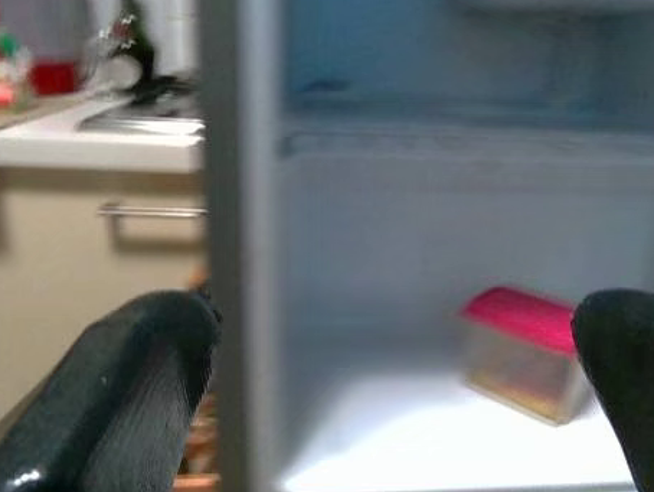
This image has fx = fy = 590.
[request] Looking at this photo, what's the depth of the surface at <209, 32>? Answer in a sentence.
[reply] I'd estimate 24.9 cm.
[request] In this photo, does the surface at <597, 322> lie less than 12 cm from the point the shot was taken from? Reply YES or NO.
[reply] YES
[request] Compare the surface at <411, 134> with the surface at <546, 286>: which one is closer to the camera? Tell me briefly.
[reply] The surface at <411, 134>.
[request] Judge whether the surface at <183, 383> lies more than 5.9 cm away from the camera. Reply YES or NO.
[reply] YES
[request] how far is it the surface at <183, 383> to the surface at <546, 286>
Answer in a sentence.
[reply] I get 47.4 cm.
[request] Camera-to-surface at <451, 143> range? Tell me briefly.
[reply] Maybe 41.0 cm.
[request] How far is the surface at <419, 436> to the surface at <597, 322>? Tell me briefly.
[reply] About 31.8 cm.
